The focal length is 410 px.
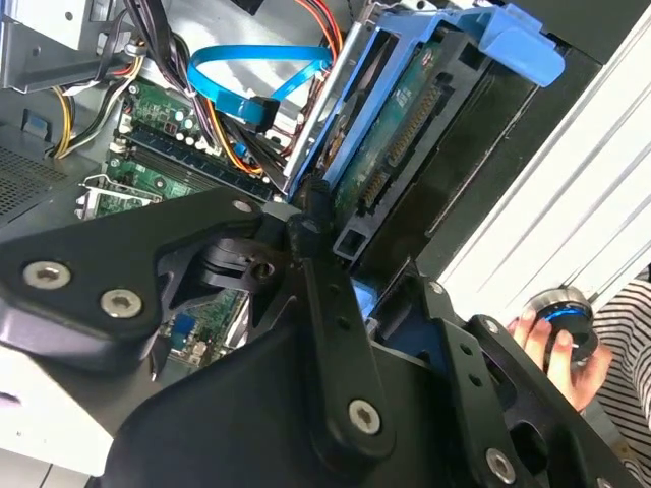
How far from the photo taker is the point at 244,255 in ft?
0.342

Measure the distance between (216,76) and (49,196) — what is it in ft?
0.547

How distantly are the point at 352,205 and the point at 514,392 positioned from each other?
6.7 centimetres

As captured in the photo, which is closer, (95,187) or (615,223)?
(95,187)

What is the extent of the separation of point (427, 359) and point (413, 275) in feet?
0.118

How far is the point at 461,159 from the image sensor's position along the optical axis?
11.2 centimetres

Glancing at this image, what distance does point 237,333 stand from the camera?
0.373 meters

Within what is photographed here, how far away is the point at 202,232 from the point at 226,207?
0.045 ft

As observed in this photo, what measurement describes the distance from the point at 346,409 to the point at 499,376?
6.2 centimetres

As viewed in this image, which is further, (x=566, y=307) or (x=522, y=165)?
(x=566, y=307)

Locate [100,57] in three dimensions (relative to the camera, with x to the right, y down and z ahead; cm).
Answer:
(-15.4, -12.7, 27.5)

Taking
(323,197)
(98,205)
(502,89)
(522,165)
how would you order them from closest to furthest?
(502,89) → (323,197) → (522,165) → (98,205)

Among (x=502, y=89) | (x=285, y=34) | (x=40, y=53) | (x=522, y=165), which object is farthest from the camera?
(x=285, y=34)

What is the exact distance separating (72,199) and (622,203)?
51.2cm

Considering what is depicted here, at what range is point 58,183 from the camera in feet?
1.092

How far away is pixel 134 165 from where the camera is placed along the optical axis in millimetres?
370

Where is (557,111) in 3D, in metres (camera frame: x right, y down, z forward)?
(0.108, -0.060, 0.183)

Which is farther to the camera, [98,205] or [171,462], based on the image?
[98,205]

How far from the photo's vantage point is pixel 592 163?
37.2 centimetres

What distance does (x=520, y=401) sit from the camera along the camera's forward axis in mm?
99

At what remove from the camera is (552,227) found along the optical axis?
405mm

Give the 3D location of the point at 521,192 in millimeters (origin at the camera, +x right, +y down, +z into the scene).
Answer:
(192, -48, 389)

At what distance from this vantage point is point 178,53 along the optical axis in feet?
0.883
